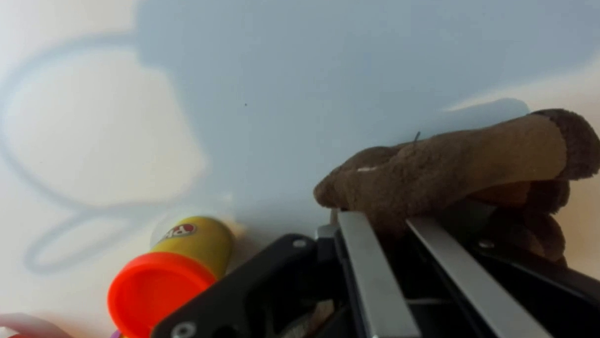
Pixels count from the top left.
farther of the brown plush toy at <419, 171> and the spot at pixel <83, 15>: The spot at pixel <83, 15>
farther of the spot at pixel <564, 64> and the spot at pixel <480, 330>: The spot at pixel <564, 64>
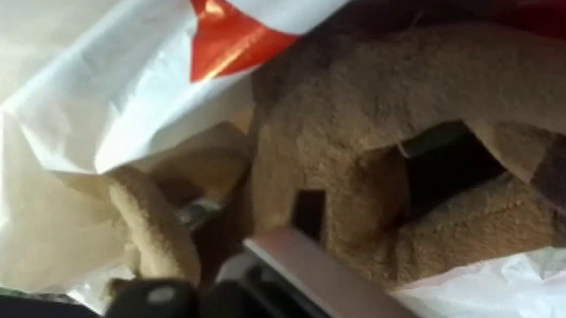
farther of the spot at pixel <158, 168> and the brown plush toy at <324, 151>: The spot at pixel <158, 168>
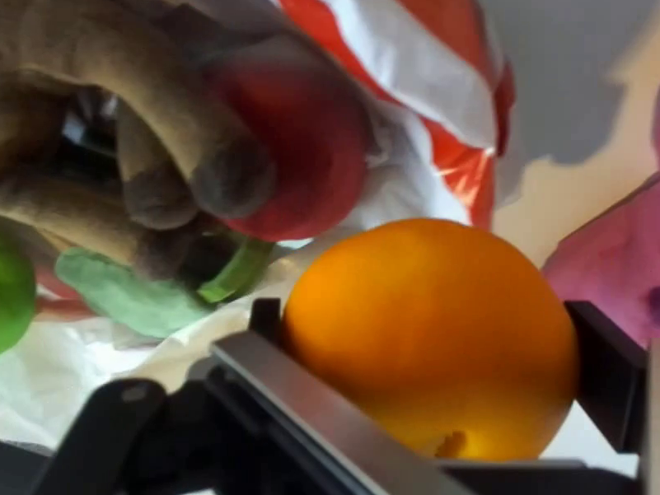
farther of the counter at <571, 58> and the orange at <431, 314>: The counter
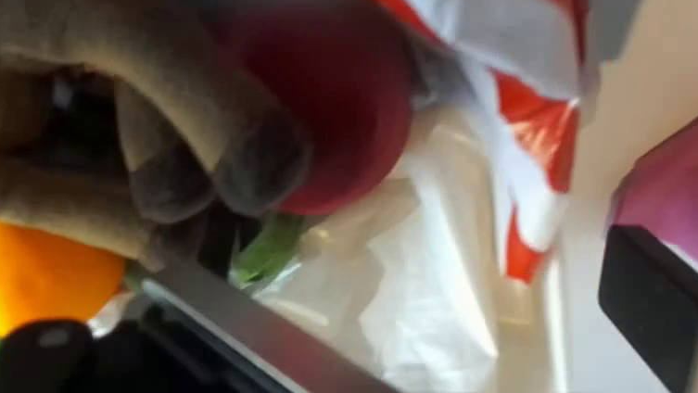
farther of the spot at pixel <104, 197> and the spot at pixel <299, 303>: The spot at pixel <299, 303>
